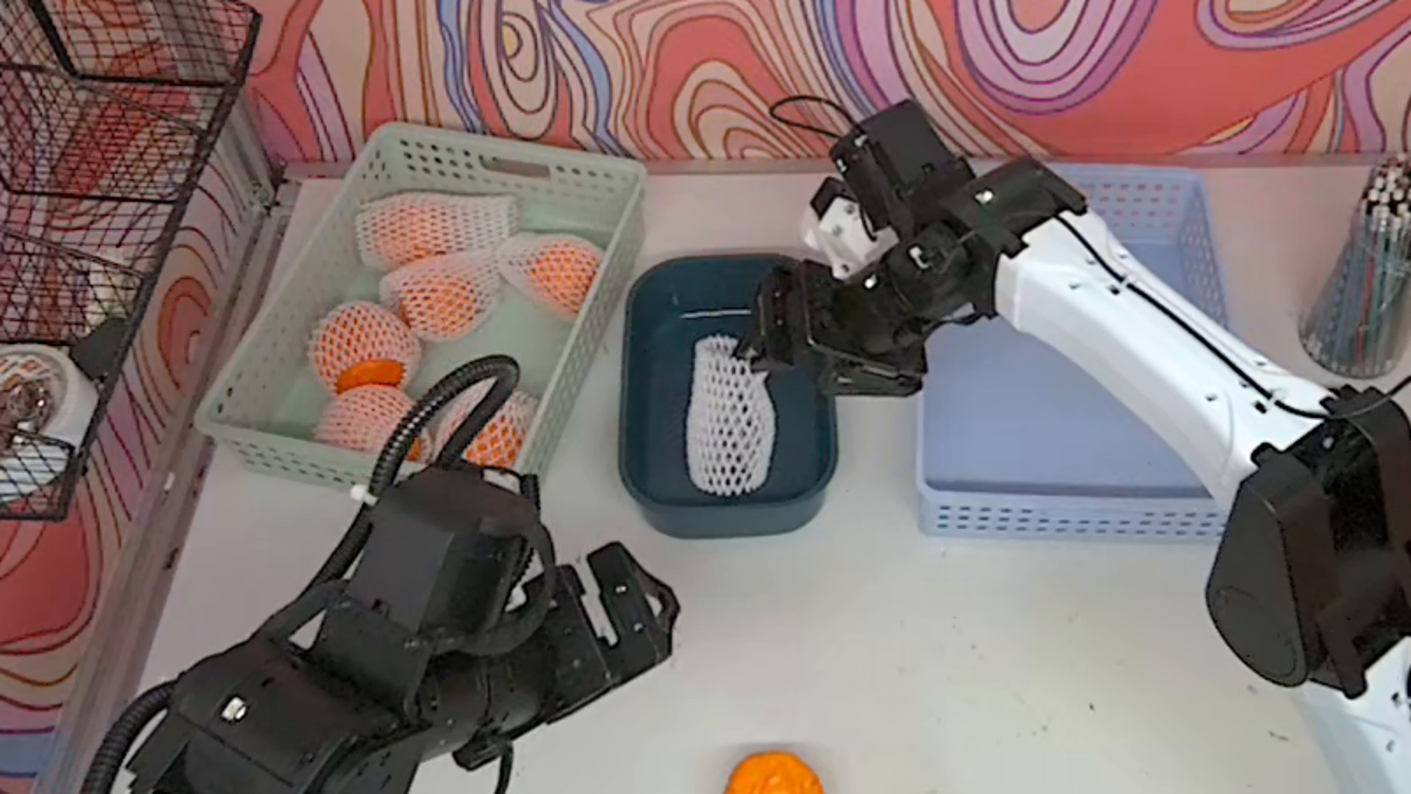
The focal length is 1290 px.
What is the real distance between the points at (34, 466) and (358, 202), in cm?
48.4
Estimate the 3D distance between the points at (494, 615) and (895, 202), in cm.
33.5
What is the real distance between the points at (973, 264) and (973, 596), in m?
0.365
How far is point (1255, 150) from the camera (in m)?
1.257
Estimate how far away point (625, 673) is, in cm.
64.0
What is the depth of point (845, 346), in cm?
82.9
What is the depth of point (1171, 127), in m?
1.242
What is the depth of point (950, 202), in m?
0.710
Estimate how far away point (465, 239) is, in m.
1.104
